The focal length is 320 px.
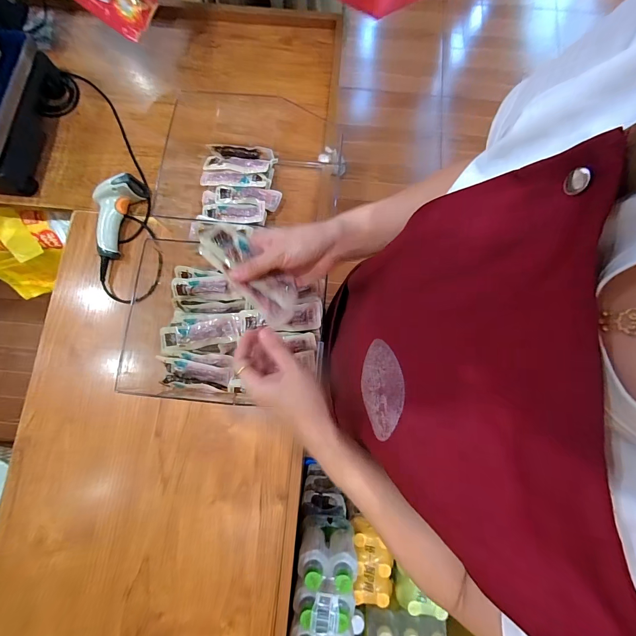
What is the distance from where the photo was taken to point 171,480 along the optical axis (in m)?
0.53

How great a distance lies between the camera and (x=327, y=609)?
53.8 cm

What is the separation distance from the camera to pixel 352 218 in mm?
330

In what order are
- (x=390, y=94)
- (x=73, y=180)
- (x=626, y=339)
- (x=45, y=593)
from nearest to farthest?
(x=626, y=339)
(x=45, y=593)
(x=73, y=180)
(x=390, y=94)

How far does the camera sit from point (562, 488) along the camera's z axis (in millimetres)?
130

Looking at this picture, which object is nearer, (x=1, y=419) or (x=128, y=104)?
(x=128, y=104)

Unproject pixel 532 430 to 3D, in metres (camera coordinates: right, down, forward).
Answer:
(0.097, 0.051, 0.143)

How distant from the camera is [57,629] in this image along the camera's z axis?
47.9 cm

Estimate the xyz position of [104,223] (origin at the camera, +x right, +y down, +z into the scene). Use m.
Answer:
(-0.381, -0.169, 0.566)

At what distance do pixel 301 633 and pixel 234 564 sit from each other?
0.18 m

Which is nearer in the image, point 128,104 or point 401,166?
point 128,104

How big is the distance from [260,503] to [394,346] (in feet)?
1.46

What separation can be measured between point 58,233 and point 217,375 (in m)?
0.57

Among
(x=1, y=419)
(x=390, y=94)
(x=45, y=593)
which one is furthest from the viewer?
(x=390, y=94)

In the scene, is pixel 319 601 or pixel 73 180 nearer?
pixel 319 601

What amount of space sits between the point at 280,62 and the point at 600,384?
81.9 cm

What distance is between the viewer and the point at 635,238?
131mm

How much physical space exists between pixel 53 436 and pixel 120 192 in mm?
436

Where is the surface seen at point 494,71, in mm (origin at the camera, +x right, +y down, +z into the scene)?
(903, -1256, 1616)

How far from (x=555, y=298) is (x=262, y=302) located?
27.1cm

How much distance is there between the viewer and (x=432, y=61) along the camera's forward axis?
1.60m

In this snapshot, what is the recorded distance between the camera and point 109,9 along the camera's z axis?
54.9 centimetres

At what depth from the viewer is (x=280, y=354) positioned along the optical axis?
0.31 meters
